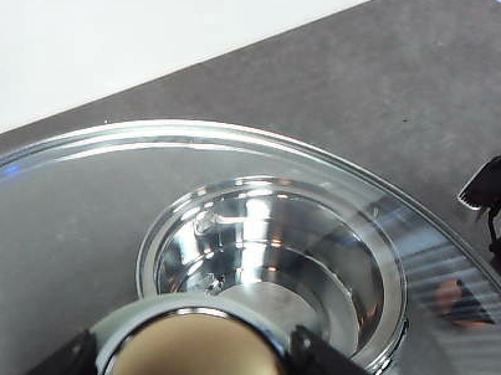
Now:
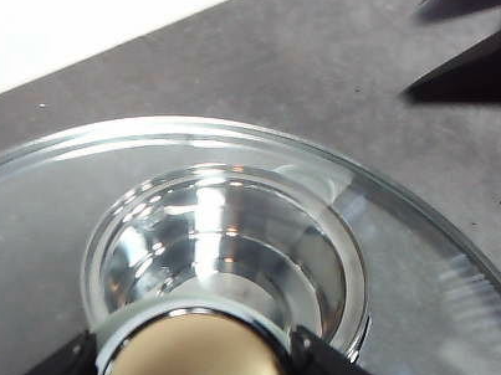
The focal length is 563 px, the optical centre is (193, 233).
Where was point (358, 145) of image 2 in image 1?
[403, 171]
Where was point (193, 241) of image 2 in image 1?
[240, 249]
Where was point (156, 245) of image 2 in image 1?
[206, 249]
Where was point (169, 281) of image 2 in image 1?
[216, 284]
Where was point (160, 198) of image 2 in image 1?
[212, 204]
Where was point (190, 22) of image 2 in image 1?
[247, 52]
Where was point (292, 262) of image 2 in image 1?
[332, 273]
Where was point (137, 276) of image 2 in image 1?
[187, 273]
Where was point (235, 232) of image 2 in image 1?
[279, 244]
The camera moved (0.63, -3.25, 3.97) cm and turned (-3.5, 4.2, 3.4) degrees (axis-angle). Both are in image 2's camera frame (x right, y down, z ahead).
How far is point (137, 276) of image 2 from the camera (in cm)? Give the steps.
Match in image 1: (187, 273)
Lens distortion: small
Without the rotation = (187, 273) rotated by (3.5, -4.2, -3.4) degrees = (147, 240)
Disparity in y = 240 - 276 = -36 px
Pixels from centre = 240 - 233 = 7 px
Depth = (focal length * move down - pixels from centre * move ahead) / disparity = (563 * (-3.25) - 7 * 3.97) / (-36) = (-1829.75 - 27.79) / (-36) = -1857.54 / (-36) = 51.6 cm
